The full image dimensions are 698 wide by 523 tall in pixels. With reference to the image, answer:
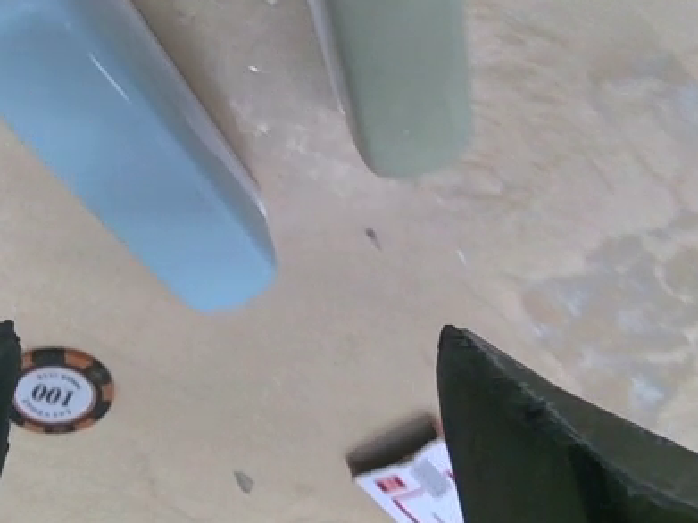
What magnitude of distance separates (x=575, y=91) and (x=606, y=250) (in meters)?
0.066

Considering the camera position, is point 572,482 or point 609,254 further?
point 609,254

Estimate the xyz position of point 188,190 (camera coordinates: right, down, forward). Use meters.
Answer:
(-0.037, -0.016, 0.174)

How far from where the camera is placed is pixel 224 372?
27.1 cm

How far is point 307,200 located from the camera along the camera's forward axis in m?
0.235

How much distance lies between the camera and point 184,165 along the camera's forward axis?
169mm

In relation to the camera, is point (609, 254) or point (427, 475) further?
point (427, 475)

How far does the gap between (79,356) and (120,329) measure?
17 millimetres

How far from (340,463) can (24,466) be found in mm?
123

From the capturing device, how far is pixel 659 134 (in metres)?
0.250

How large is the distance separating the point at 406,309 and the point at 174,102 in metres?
0.129

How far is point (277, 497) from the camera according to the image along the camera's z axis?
1.053ft

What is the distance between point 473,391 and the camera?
12.7 centimetres

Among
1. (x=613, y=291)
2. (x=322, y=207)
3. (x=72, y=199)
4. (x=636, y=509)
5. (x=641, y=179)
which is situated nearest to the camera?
(x=636, y=509)

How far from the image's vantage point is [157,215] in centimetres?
17.6

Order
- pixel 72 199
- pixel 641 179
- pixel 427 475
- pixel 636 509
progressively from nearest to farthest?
1. pixel 636 509
2. pixel 72 199
3. pixel 641 179
4. pixel 427 475

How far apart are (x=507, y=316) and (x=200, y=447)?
12.5cm

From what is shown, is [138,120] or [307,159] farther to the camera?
[307,159]

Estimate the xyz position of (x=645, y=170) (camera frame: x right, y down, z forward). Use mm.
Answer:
(95, -30, 258)

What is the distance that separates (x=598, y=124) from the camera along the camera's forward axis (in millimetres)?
242

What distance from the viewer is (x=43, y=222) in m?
0.219

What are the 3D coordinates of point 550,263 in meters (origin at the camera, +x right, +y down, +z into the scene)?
(0.069, 0.000, 0.274)
